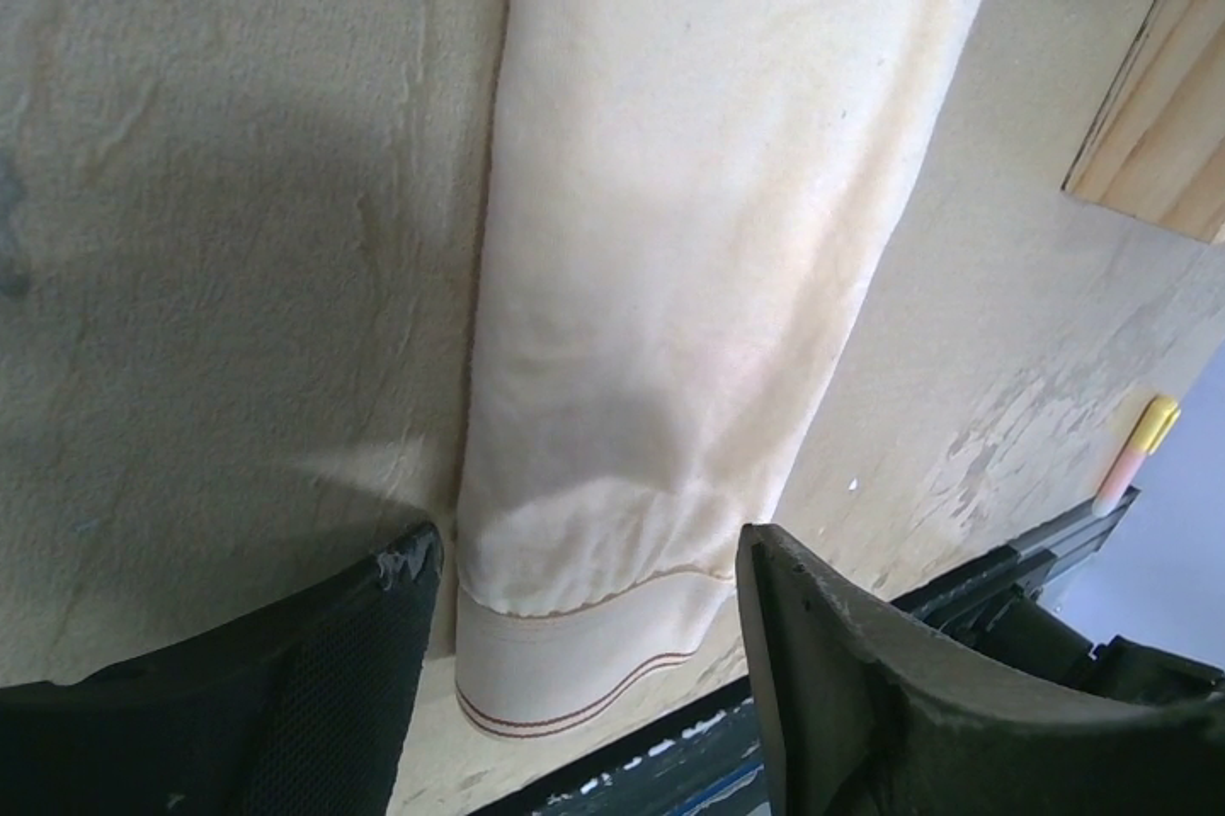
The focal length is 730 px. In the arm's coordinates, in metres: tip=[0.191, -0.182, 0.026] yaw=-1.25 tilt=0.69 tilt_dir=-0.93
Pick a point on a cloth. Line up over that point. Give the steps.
Cloth: at (712, 126)
Going straight down, the gripper lands at: (586, 522)
Gap right in the image ≈ 0.028 m
Gap up in the image ≈ 0.075 m
Image right, in the arm's axes = (cos(yaw), sin(yaw)) = (cos(-1.25), sin(-1.25)) = (0.315, -0.949)
Image up, in the arm's axes = (-sin(yaw), cos(yaw)) = (0.949, 0.315)
Move = gap right × image right + gap up × image up = 0.028 × (0.315, -0.949) + 0.075 × (0.949, 0.315) = (0.080, -0.003) m
Target = tip + move = (0.191, -0.182) + (0.080, -0.003) = (0.271, -0.185) m
Length of the move = √(0.080² + (-0.003)²) = 0.080 m
Lined up before moving (within 0.02 m)? 0.080 ≥ 0.02, so no
